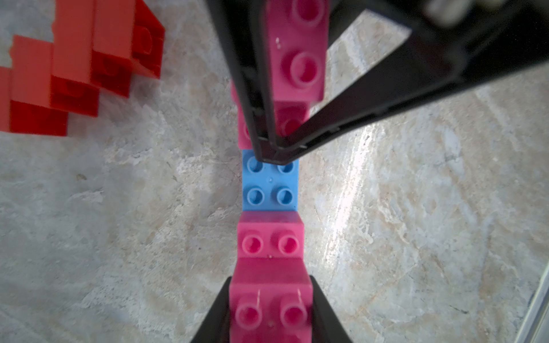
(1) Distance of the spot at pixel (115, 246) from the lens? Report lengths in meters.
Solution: About 0.145 meters.
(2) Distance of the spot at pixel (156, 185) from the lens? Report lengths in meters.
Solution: About 0.141 meters.
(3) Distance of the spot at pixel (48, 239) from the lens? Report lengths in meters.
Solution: About 0.142 meters.
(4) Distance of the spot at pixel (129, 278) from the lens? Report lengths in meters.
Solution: About 0.148 meters.
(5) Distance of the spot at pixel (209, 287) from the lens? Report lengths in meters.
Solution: About 0.153 meters.
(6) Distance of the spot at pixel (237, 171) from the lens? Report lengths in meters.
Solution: About 0.143 meters.
